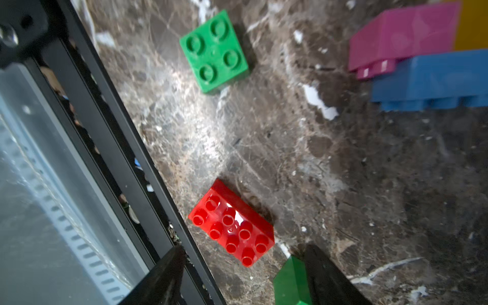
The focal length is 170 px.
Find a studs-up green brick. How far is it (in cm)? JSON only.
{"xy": [214, 50], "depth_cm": 10.2}
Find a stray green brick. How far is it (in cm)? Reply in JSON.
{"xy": [290, 282], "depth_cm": 13.4}
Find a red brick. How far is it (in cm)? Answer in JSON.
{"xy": [232, 224], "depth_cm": 12.4}
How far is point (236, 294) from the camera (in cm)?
17.1
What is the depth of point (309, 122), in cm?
12.4
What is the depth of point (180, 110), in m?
0.131
